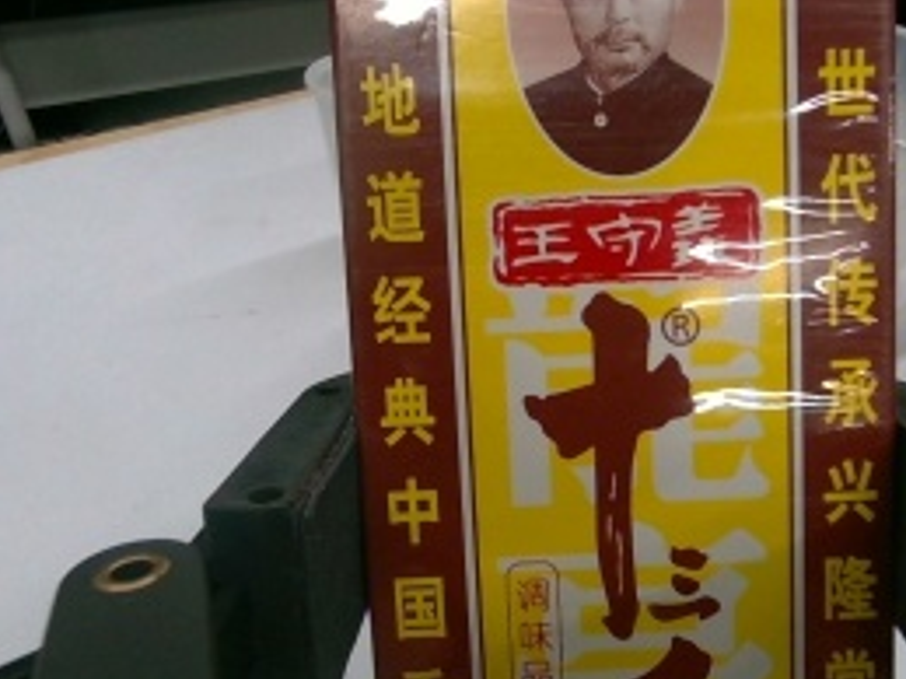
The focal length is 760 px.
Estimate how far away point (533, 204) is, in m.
0.073
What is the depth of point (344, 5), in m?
0.071
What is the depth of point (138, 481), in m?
0.232
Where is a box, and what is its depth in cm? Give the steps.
Pixel: (620, 257)
Endpoints: (358, 381), (893, 381)
Span in the image = 893 - 358 = 535 px
Real span ≈ 5.3 cm
Distance = focal length * real span / span in the image = 760 * 5.3 / 535 = 7.5 cm
